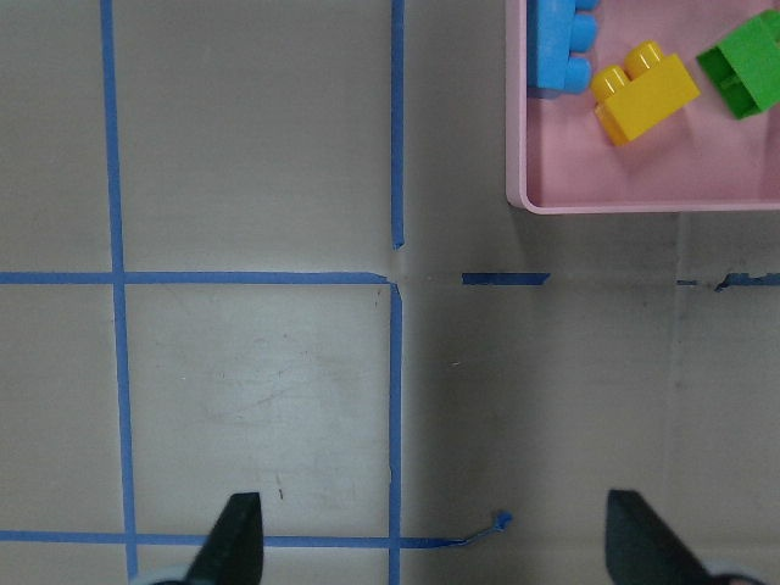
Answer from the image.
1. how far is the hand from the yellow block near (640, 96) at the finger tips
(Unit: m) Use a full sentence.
The yellow block near (640, 96) is located 0.381 metres from the end effector's fingertips.
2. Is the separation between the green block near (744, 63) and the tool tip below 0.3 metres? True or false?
False
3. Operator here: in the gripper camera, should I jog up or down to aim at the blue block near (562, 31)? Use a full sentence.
To be aimed dead at the blue block near (562, 31), I should move in my camera view up.
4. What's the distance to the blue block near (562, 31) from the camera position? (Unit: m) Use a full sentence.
Judging by eye, the blue block near (562, 31) is 0.423 metres from the camera.
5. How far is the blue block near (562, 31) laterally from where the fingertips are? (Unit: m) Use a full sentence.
The left/right displacement of the blue block near (562, 31) relative to the tool tip is 0.112 metres to the right.
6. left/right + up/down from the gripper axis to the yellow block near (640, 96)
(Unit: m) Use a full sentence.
The alignment correction needed for the yellow block near (640, 96) in the gripper frame is 0.173 metres to the right and 0.176 metres up.
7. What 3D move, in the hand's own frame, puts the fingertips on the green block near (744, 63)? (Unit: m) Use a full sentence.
The hand-frame displacement from the fingertips to the green block near (744, 63) is 0.248 metres to the right, 0.200 metres up and 0.288 metres forward.
